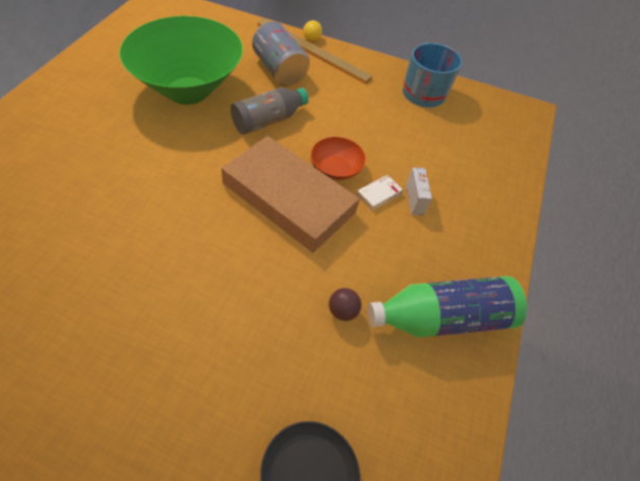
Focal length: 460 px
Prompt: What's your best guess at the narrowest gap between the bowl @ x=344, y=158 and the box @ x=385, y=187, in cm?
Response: 2.3 cm

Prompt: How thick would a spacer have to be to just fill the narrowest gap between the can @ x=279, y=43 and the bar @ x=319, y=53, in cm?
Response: 3.8 cm

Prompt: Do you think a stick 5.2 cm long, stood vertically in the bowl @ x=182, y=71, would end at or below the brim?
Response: yes

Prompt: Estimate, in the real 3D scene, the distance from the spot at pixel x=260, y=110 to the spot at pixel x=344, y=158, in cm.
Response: 16.1 cm

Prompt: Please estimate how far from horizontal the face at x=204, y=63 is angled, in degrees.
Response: 51°

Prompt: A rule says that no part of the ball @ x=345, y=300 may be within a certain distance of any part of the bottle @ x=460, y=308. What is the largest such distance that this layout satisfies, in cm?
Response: 0.8 cm

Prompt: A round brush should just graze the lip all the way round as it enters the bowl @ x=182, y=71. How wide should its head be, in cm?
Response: 20.6 cm

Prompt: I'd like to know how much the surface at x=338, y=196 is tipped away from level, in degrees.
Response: 0°

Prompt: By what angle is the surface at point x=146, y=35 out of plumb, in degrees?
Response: 34°

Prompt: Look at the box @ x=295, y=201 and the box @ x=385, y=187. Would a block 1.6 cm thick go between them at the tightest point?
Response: yes

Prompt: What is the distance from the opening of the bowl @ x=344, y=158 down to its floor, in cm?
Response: 2.5 cm

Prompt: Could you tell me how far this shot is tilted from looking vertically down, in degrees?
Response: 35°

